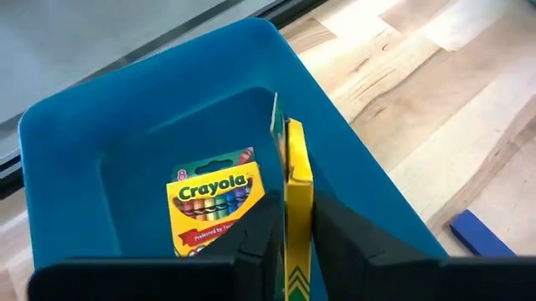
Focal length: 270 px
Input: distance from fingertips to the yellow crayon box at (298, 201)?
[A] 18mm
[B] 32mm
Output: [A]
